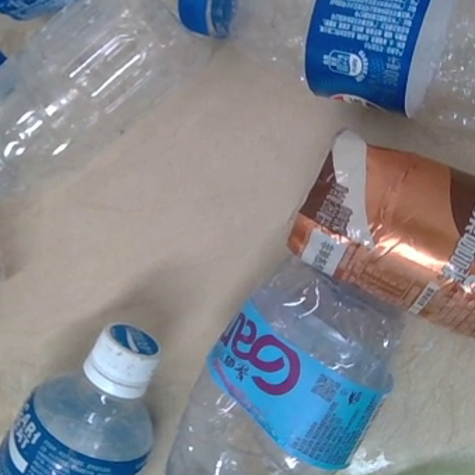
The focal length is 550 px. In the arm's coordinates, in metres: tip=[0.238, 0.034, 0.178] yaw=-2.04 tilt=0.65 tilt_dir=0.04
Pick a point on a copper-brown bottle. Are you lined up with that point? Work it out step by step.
Copper-brown bottle: pixel (468, 257)
Where the gripper would land if it went straight down: (360, 314)
Gap right in the image ≈ 0.038 m
Gap up in the image ≈ 0.022 m
Image right, in the arm's axes = (cos(yaw), sin(yaw)) = (cos(-2.04), sin(-2.04)) = (-0.452, -0.892)
Image up, in the arm's axes = (-sin(yaw), cos(yaw)) = (0.892, -0.452)
Move = gap right × image right + gap up × image up = 0.038 × (-0.452, -0.892) + 0.022 × (0.892, -0.452) = (0.002, -0.044) m
Goal = tip + move = (0.238, 0.034) + (0.002, -0.044) = (0.240, -0.010) m
Length of the move = √(0.002² + (-0.044)²) = 0.044 m
Lined up (within 0.02 m)? 0.044 ≥ 0.02, so no
